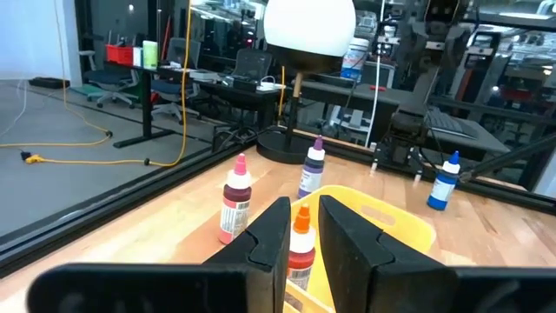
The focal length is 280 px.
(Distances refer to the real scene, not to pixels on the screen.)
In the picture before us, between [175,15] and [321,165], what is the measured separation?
4.007 meters

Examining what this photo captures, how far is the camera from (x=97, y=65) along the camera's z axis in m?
4.484

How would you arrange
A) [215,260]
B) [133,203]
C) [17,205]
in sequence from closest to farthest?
[215,260] → [133,203] → [17,205]

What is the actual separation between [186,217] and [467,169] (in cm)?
67.8

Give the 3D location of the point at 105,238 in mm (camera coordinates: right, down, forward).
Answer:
(-212, 95, 338)

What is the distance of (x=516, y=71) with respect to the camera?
9.514ft

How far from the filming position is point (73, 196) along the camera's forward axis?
6.148 feet

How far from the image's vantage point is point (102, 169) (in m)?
2.296

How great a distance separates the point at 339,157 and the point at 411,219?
1.421 ft

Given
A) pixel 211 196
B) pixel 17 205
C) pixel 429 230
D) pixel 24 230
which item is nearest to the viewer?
pixel 429 230

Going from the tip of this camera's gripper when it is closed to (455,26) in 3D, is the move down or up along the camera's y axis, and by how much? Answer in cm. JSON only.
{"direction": "up", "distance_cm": 23.2}

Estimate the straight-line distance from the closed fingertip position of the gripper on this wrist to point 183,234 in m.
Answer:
0.306

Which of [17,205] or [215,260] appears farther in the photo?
[17,205]

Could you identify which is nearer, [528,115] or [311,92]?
[311,92]

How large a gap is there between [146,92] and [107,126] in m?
0.816

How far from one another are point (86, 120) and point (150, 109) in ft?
3.144

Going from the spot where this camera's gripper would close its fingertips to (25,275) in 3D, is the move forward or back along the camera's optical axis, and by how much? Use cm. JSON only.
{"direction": "forward", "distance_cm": 16.4}

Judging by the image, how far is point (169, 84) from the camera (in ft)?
10.741

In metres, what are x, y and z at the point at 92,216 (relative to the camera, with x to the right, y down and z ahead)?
(-0.234, 0.071, 0.347)

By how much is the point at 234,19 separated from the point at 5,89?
10.518 ft

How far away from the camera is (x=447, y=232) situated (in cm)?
48.4

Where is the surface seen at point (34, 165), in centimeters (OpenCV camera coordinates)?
(-192.5, 4.5, 217.4)

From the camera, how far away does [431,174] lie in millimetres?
703

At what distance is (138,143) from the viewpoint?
2.930 metres

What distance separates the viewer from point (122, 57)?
2.539m

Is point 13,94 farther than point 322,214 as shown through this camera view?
Yes

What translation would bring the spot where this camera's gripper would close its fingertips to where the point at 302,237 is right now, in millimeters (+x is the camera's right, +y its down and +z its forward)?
(9, 47, 130)
